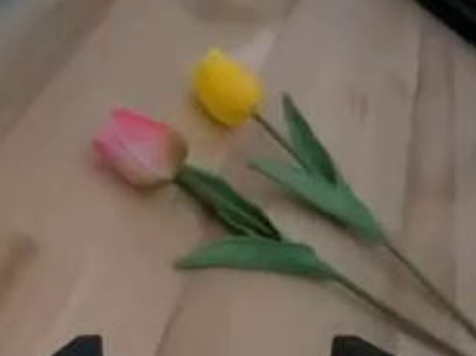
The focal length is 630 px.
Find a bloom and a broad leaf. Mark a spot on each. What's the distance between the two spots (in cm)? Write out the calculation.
Bloom: pixel (142, 146), depth: about 32.6 cm
Broad leaf: pixel (240, 215), depth: about 35.3 cm
Difference in the image plane: about 6.4 cm
Depth difference = 35.3 - 32.6 = 2.7 cm
Distance = sqrt(difference in the image plane^2 + depth difference^2) = sqrt(6.4^2 + 2.7^2) = 6.9 cm
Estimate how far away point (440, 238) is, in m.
0.451
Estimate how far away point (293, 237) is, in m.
0.377
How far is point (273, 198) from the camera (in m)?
0.386
